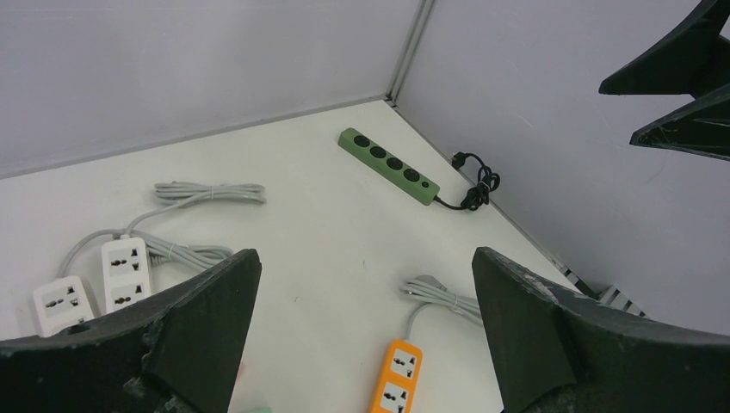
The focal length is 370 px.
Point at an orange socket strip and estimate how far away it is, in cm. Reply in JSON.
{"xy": [393, 395], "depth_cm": 49.0}
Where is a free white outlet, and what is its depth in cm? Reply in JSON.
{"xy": [62, 305], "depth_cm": 44.9}
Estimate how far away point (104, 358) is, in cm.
6.1
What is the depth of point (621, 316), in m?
0.078
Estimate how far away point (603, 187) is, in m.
0.738
